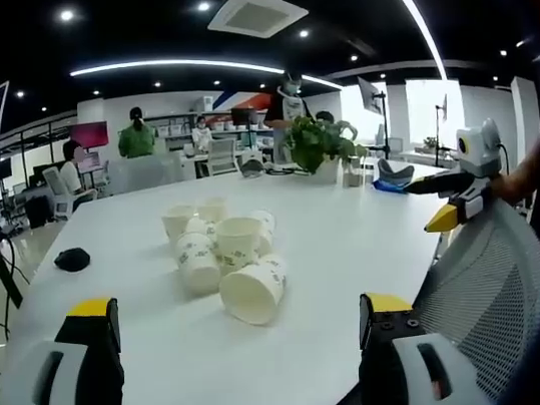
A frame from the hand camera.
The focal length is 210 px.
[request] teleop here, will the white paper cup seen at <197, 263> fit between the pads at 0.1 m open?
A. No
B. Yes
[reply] B
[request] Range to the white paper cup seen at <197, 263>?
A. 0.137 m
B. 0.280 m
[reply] B
